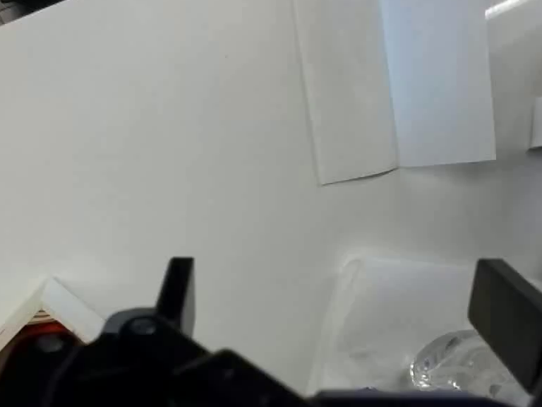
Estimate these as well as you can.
Taking depth into account, the napkin at (393, 68) and the counter at (61, 152) are 28 cm apart.
The counter at (61, 152) has a depth from the camera of 39 cm.
The image puts the napkin at (393, 68) at a depth of 46 cm.
The camera is separated from the spot at (247, 186) by 43 cm.
The distance from the camera to the spot at (168, 246) is 42 cm.
The camera is separated from the spot at (56, 174) by 39 cm.
Of the spot at (372, 244) and the spot at (32, 170), the more remote from the camera is the spot at (372, 244).
